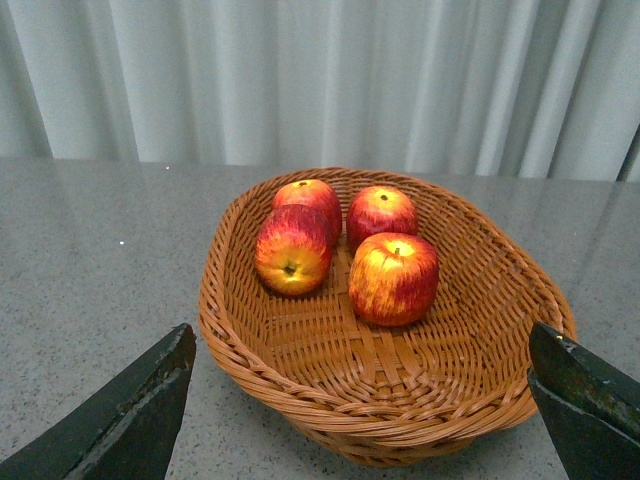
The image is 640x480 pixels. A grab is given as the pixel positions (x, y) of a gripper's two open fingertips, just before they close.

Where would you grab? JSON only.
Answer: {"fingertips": [[343, 291], [442, 272]]}

